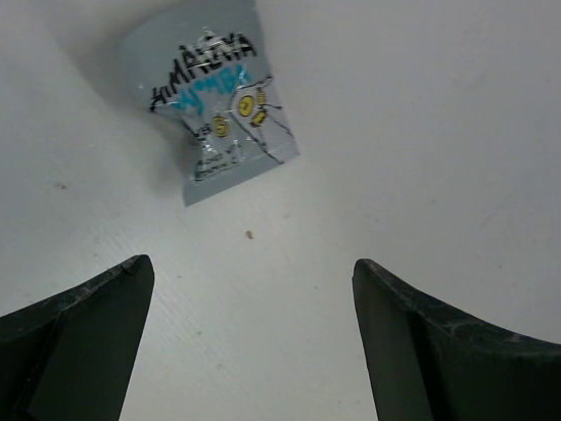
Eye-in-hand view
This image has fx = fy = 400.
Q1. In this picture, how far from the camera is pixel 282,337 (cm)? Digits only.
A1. 30.9

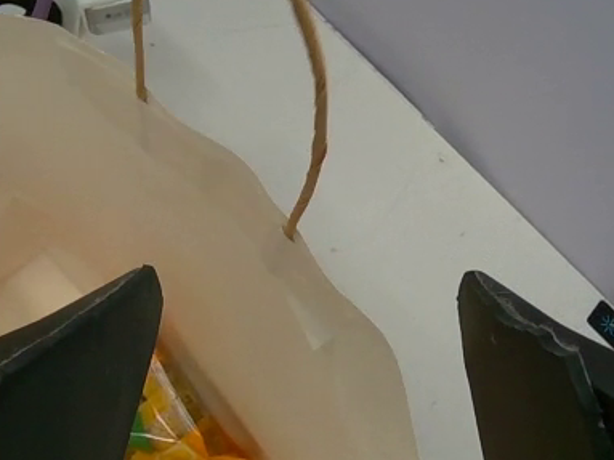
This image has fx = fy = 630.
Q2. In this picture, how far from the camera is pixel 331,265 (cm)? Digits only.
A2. 55.5

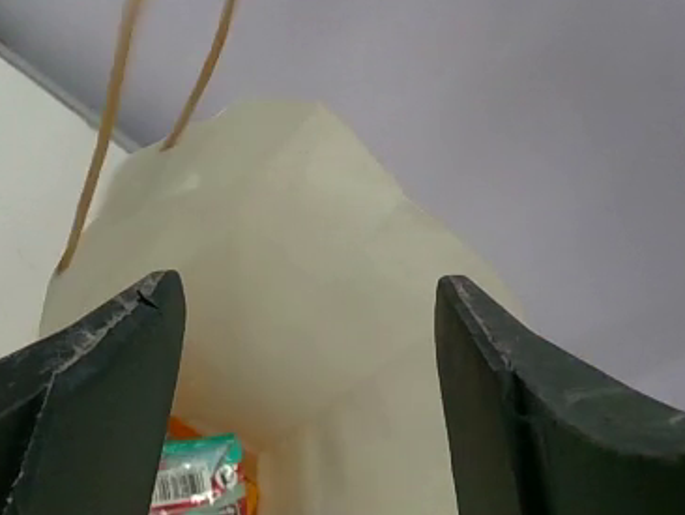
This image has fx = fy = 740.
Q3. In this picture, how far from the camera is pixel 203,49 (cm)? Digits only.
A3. 67.5

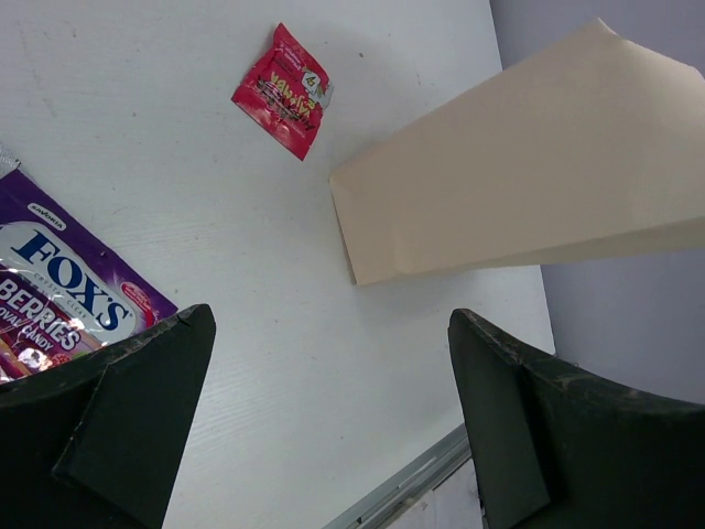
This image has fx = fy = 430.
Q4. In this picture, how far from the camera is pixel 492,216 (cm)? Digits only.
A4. 33.5

